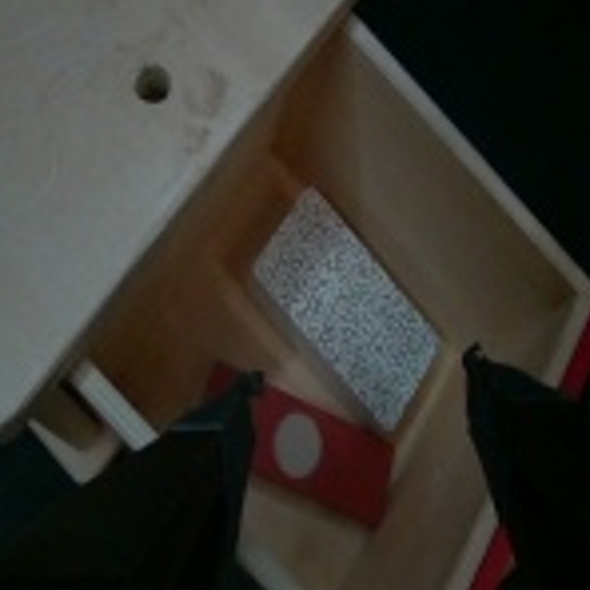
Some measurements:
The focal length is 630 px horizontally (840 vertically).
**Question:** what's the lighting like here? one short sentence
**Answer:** The scene is dimly lit, with dark areas around the edges.

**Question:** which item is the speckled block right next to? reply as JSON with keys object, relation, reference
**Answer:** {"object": "speckled block", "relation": "next to", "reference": "red box with a pale oval"}

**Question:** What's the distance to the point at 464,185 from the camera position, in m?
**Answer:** 0.199 m

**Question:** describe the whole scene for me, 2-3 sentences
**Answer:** An open wooden drawer holds a block with a black-and-white speckled top and a red box with a pale oval on it. A light wooden surface with a round hole is at the upper left. Two dark gripper fingers reach in from the bottom of the view.

